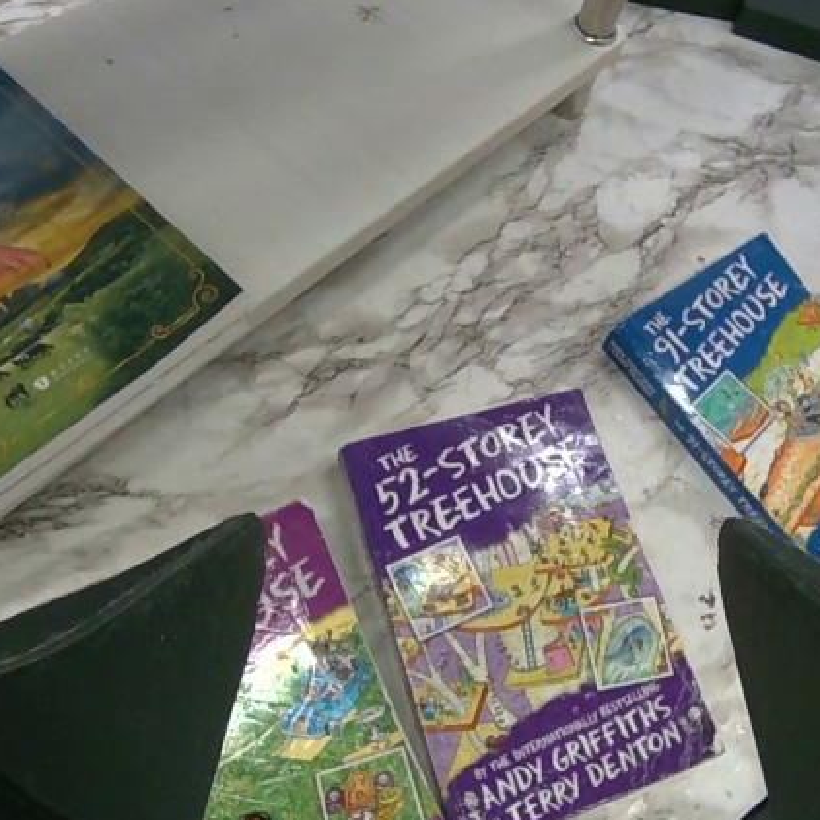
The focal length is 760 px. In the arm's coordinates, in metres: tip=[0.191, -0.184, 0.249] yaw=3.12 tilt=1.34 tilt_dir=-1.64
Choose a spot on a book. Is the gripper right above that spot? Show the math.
Book: pixel (550, 681)
Going straight down, the gripper lands at: (400, 699)
Offset right in the picture ≈ 0.068 m
Offset up in the picture ≈ 0.008 m
Picture right, in the arm's axes = (cos(yaw), sin(yaw)) = (cos(3.12), sin(3.12)) = (-1.000, 0.022)
Picture up, in the arm's axes = (-sin(yaw), cos(yaw)) = (-0.022, -1.000)
Move = offset right · picture right + offset up · picture up = 0.068 · (-1.000, 0.022) + 0.008 · (-0.022, -1.000) = (-0.068, -0.007) m
Goal = tip + move = (0.191, -0.184) + (-0.068, -0.007) = (0.123, -0.191) m
Length of the move = √((-0.068)² + (-0.007)²) = 0.068 m
Lined up (within 0.02 m)? 0.068 ≥ 0.02, so no
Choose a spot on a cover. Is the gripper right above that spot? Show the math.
Cover: pixel (45, 288)
Going straight down, the gripper lands at: (400, 699)
Offset right in the picture ≈ -0.161 m
Offset up in the picture ≈ 0.144 m
Picture right, in the arm's axes = (cos(yaw), sin(yaw)) = (cos(3.12), sin(3.12)) = (-1.000, 0.022)
Picture up, in the arm's axes = (-sin(yaw), cos(yaw)) = (-0.022, -1.000)
Move = offset right · picture right + offset up · picture up = -0.161 · (-1.000, 0.022) + 0.144 · (-0.022, -1.000) = (0.158, -0.148) m
Goal = tip + move = (0.191, -0.184) + (0.158, -0.148) = (0.349, -0.332) m
Length of the move = √(0.158² + (-0.148)²) = 0.216 m
Lined up (within 0.02 m)? 0.216 ≥ 0.02, so no
